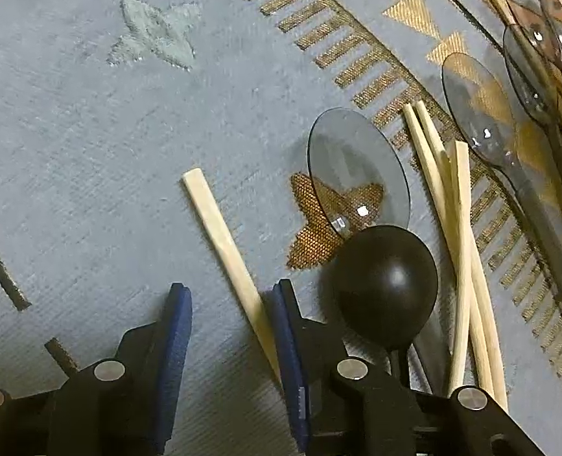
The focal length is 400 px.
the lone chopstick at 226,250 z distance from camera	13.3 cm.
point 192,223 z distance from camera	13.3 cm.
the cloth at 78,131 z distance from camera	13.0 cm.
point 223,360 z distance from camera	13.0 cm.
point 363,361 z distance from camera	8.6 cm.
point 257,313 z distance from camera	13.2 cm.
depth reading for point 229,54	14.3 cm.
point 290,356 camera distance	9.0 cm.
